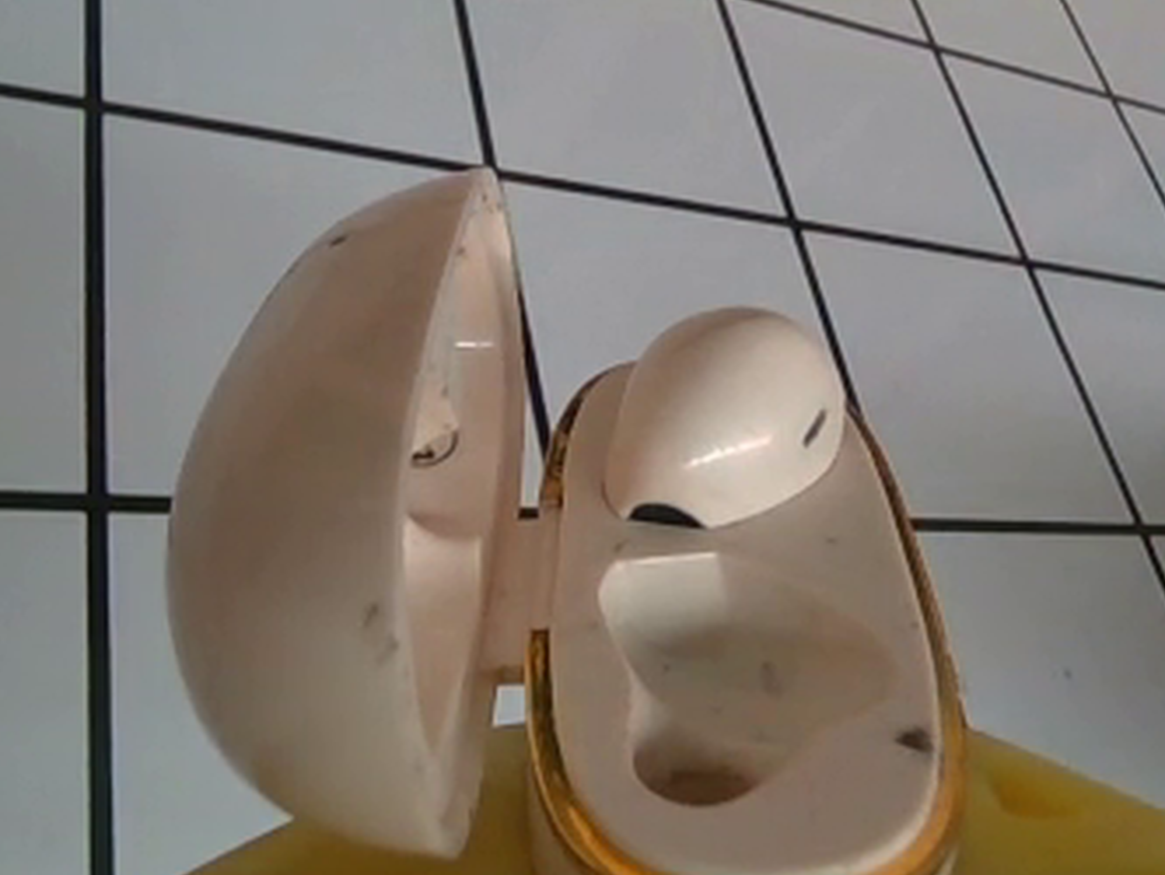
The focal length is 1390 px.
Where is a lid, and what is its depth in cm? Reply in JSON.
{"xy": [348, 498], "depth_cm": 6.2}
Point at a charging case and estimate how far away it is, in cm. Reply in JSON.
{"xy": [743, 687], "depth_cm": 7.6}
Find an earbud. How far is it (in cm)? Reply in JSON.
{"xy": [736, 407], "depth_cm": 8.6}
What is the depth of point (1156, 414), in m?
0.461
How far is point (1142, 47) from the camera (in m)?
0.620
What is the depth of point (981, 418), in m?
0.412
